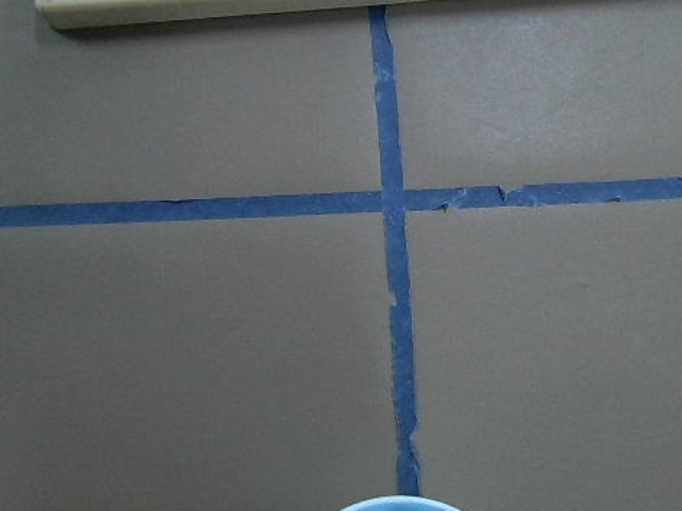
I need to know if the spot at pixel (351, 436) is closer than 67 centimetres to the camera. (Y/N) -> Y
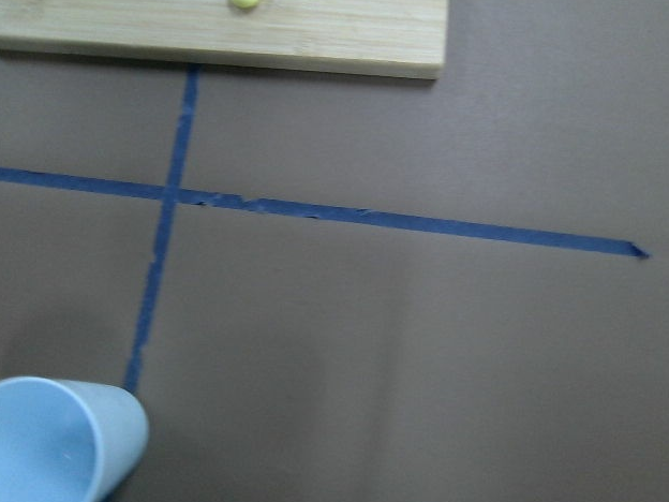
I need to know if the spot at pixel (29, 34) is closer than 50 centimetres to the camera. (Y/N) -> Y
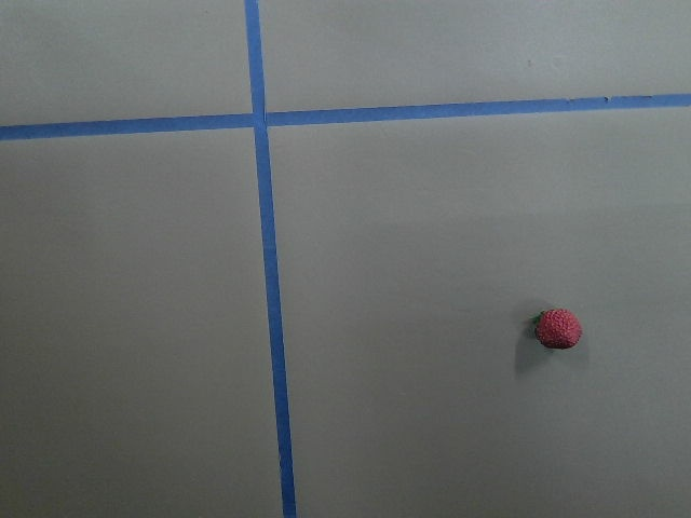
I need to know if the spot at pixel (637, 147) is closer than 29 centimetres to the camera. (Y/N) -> N
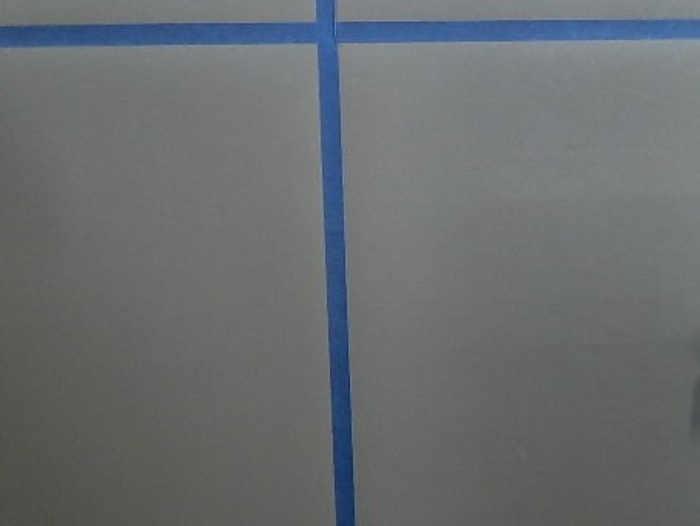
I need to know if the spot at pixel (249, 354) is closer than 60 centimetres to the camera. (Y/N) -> Y
